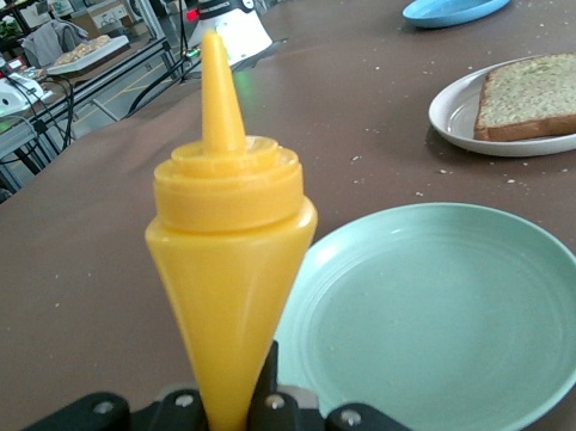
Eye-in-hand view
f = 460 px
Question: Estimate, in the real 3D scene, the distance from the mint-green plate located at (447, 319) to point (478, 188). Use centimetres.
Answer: Around 15.5 centimetres, point to point.

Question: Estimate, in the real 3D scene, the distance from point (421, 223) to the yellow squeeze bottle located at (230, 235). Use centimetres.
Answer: Around 28.6 centimetres, point to point.

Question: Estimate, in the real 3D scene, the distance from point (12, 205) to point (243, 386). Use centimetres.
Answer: Around 79.3 centimetres, point to point.

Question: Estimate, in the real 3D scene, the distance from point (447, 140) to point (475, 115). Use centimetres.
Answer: Around 4.1 centimetres, point to point.

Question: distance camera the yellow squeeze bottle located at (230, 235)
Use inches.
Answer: 4.2 inches, roughly.

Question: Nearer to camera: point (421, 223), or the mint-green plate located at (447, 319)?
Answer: It's the mint-green plate located at (447, 319).

